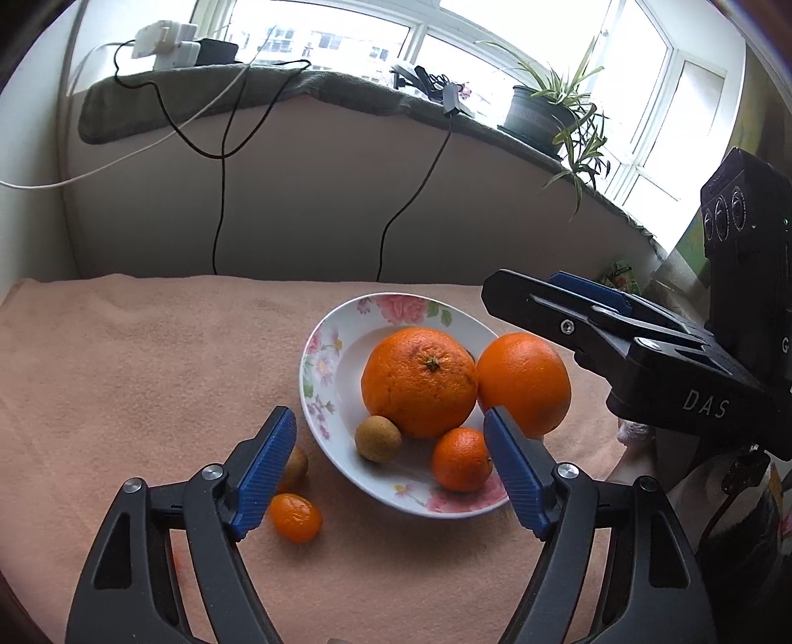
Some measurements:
**Width of the brown round fruit at pixel column 377, row 439 greater than 1 cm? Yes or no?**
Yes.

**Is the pink cloth nearer to the camera than the brown round fruit at pixel column 377, row 439, or the other way round?**
brown round fruit

